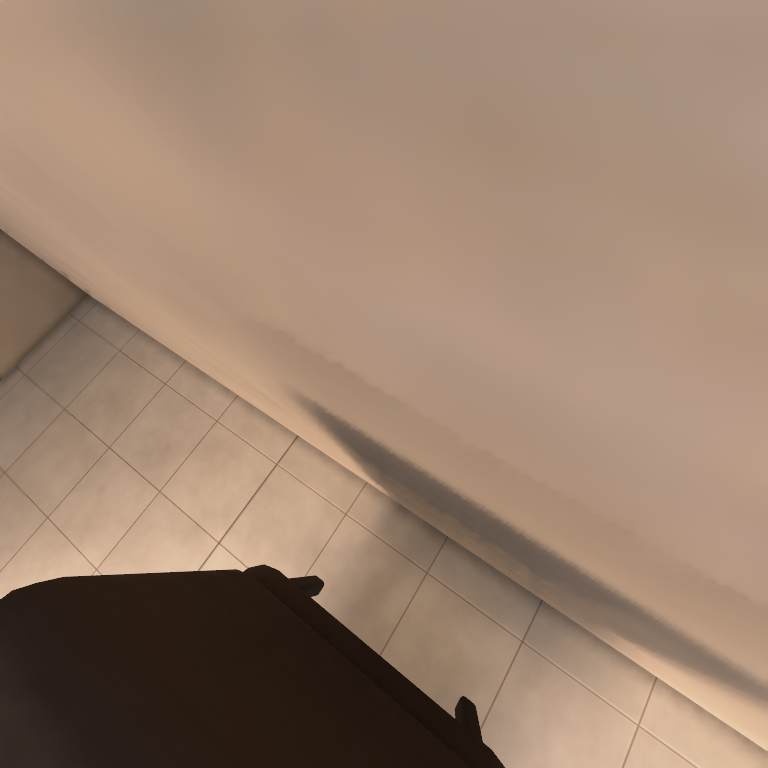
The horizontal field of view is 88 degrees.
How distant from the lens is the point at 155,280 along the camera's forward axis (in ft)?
1.268

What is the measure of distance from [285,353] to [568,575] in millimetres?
376

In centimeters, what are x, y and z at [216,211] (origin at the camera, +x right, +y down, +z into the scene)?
(-6.6, -6.8, 15.8)

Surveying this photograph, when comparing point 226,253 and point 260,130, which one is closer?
point 260,130

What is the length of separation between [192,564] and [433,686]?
0.806 meters

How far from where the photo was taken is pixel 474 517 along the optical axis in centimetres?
47.8

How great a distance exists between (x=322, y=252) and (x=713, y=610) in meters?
0.277

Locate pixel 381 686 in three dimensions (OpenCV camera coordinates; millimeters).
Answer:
(-4, 460, 605)

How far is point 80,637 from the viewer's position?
302mm

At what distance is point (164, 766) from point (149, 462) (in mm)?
1376

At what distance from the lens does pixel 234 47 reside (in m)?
0.081

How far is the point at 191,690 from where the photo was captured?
1.022 ft

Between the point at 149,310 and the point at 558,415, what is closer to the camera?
the point at 558,415

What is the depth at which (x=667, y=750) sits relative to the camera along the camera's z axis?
3.088 feet

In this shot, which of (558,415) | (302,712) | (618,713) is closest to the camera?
(558,415)

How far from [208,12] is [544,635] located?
1.321 metres

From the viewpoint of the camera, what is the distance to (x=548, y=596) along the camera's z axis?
0.855m

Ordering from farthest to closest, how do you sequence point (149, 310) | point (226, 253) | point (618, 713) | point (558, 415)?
point (618, 713) > point (149, 310) > point (226, 253) > point (558, 415)

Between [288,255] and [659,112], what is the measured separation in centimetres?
12.6

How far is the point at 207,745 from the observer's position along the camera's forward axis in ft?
0.908

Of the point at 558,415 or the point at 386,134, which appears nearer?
the point at 386,134

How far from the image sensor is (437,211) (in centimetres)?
8.7

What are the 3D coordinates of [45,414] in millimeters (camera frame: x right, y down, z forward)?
(-1352, 122, 1588)
